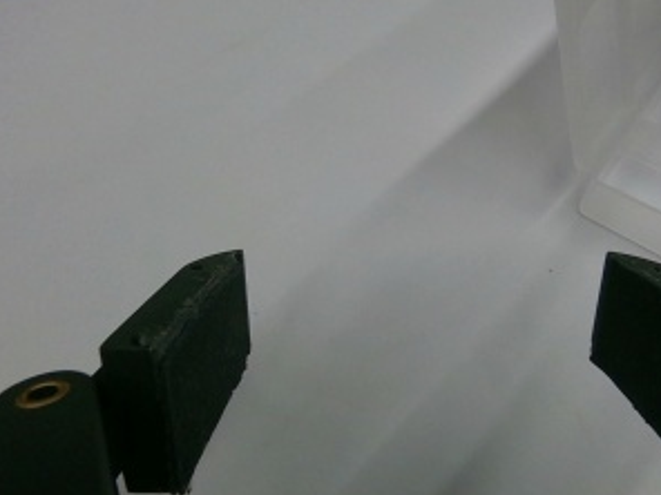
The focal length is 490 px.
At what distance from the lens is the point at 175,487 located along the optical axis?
2.80 inches

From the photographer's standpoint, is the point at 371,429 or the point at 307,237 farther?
the point at 307,237

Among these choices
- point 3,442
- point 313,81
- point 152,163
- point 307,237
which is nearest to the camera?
point 3,442

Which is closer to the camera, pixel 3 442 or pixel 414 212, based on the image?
pixel 3 442

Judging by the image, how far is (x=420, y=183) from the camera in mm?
199

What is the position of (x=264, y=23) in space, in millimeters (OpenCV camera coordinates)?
(-36, -127, 278)

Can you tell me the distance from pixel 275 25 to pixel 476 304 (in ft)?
0.653

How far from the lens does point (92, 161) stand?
22.7 centimetres

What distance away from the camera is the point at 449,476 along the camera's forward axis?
13.6 cm

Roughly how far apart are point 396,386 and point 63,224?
0.150 metres

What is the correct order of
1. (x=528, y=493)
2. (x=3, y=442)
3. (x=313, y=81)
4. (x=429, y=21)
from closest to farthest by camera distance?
(x=3, y=442) → (x=528, y=493) → (x=313, y=81) → (x=429, y=21)

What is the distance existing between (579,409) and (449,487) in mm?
47

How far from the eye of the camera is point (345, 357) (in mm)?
161

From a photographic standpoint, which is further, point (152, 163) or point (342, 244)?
point (152, 163)

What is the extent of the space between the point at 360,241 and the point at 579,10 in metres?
0.106

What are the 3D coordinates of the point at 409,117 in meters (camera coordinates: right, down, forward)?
(0.037, -0.061, 0.223)

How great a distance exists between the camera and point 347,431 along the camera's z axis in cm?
14.7

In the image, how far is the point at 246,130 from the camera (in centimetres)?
22.8

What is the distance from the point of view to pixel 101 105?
24.9 cm

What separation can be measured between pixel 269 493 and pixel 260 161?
0.434 ft

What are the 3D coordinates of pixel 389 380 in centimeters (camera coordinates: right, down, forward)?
(1.9, 4.3, 15.4)

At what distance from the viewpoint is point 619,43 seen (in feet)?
0.553

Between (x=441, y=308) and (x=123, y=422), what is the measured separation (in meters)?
0.118
